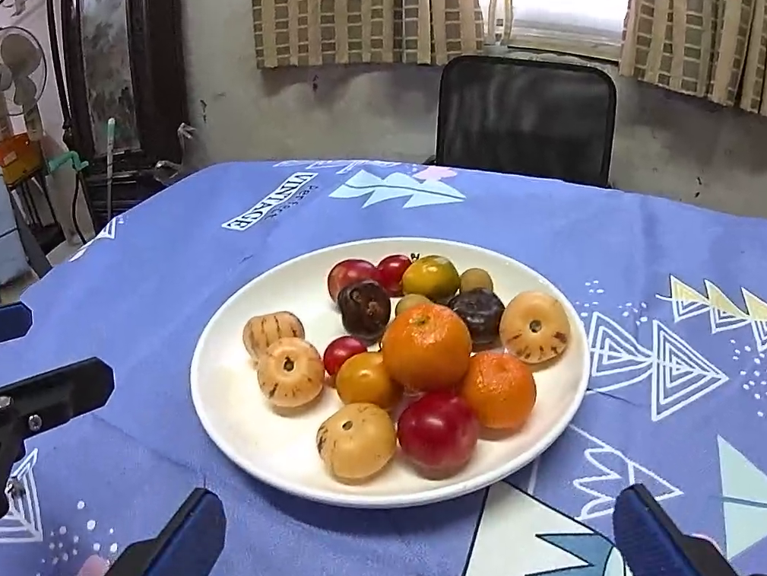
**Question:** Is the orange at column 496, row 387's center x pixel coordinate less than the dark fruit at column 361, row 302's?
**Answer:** no

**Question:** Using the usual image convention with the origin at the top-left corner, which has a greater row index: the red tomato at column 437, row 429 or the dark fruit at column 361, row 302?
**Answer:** the red tomato

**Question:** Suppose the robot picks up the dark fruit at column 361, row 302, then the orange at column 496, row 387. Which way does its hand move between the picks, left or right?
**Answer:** right

